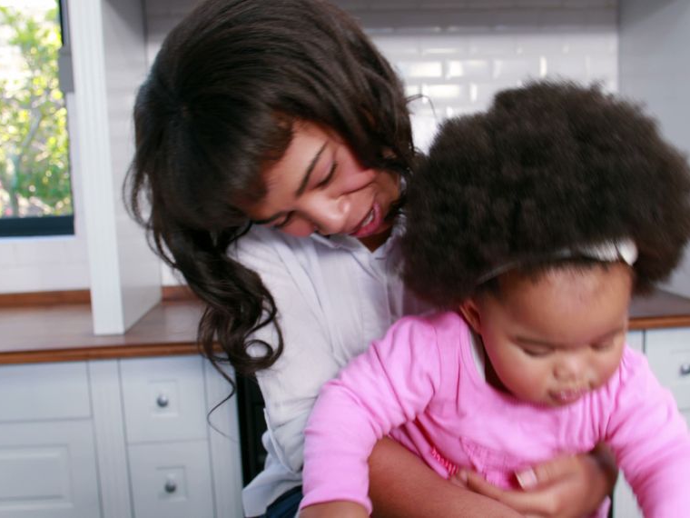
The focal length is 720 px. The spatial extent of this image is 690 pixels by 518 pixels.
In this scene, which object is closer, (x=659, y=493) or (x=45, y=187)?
(x=659, y=493)

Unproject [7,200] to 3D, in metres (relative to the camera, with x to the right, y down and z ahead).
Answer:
(-1.18, -0.21, 2.53)

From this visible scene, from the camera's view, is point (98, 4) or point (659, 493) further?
point (98, 4)

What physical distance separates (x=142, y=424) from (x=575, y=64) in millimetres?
1769

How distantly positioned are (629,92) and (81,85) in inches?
65.7

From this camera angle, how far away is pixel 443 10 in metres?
2.33

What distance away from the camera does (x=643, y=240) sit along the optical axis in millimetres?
794

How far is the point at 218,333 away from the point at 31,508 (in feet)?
3.31

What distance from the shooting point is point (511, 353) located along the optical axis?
0.86 meters

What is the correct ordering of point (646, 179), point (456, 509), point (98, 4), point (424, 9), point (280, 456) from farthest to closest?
point (424, 9)
point (98, 4)
point (280, 456)
point (456, 509)
point (646, 179)

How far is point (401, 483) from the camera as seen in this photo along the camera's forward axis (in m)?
0.97

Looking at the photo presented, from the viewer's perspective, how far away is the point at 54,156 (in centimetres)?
246

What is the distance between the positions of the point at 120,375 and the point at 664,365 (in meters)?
1.37

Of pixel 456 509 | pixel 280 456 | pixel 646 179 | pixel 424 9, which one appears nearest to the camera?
pixel 646 179

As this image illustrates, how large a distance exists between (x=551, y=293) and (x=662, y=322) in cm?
113

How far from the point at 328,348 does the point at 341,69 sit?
45cm

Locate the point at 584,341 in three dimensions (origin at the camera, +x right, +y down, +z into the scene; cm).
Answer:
(28, 9, 82)

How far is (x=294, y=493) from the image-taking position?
3.89 ft

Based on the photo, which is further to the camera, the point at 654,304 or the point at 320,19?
the point at 654,304

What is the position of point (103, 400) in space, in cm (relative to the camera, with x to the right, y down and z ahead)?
(-60, 35, 179)

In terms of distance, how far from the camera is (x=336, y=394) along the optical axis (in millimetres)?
945

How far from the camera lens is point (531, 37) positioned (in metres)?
2.38

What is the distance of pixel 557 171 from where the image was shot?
75 centimetres
